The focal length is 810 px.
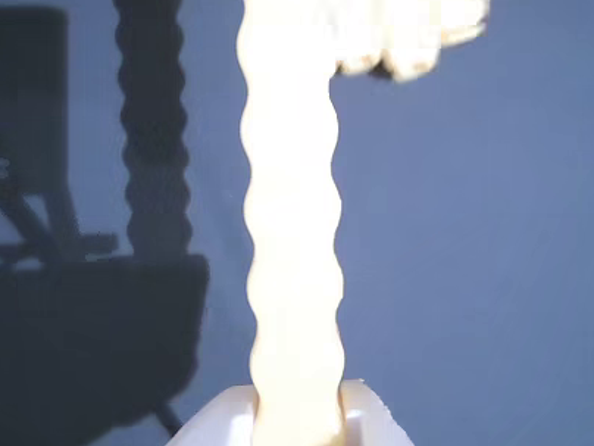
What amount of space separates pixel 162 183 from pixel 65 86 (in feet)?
0.11

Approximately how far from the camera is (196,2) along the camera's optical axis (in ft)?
0.59

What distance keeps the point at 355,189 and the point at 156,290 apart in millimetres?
53

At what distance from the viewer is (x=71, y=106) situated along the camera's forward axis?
0.18m

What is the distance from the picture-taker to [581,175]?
18.5cm

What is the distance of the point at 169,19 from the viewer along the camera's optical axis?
181 millimetres

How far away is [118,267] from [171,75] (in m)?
0.05

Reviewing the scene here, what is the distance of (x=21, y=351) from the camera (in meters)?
0.19

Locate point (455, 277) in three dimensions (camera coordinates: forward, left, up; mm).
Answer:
(190, -38, -13)

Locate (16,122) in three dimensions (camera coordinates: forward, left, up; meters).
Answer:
(0.186, 0.070, 0.024)

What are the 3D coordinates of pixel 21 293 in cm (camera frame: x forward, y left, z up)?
(19.1, 7.0, -1.8)

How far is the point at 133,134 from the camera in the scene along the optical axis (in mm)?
185

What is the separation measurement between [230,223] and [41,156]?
1.95 inches

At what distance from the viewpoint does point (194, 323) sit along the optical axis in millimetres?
190

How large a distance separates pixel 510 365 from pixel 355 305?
4.2 cm

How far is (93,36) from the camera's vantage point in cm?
18.2

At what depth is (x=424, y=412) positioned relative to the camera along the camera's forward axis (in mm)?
193

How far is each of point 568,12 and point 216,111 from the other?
0.285 ft
